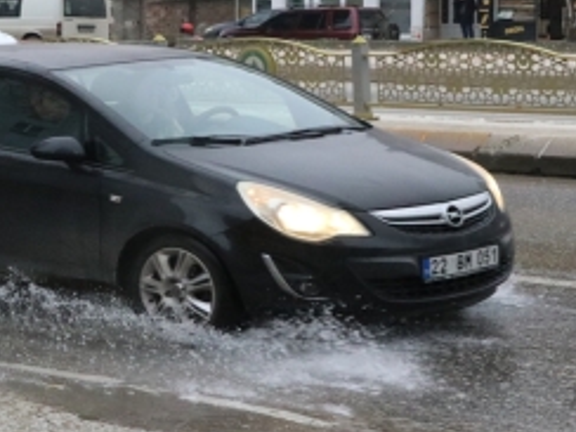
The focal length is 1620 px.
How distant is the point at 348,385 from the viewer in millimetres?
6979

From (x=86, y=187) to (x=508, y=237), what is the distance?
2.12 metres

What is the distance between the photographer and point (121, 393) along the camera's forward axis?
6920 millimetres

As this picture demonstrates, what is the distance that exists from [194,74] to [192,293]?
1.52 meters

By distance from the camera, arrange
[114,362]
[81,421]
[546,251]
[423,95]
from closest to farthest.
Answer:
[81,421]
[114,362]
[546,251]
[423,95]

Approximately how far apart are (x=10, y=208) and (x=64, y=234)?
0.39m

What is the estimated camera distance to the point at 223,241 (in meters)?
7.54

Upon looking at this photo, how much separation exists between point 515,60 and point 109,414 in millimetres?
11295

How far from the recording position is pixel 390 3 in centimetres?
5543

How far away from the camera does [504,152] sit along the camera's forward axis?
15.3m

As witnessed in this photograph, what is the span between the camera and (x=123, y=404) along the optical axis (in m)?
6.72

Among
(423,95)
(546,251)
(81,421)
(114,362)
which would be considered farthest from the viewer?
(423,95)

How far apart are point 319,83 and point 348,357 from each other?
1163 centimetres

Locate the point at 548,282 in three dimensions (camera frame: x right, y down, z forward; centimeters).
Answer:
(148, 38, 932)

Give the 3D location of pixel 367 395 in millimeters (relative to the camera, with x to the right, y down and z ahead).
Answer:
(331, 754, 6837)

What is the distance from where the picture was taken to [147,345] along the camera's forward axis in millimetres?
7717

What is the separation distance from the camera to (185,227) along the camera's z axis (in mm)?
7661

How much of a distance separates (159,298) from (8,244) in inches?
40.3

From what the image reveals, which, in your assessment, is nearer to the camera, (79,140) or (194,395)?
(194,395)

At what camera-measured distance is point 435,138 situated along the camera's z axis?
53.7 ft

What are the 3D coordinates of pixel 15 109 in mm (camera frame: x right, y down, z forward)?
(-1438, -561, 8517)

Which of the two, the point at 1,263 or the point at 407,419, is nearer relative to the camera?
the point at 407,419
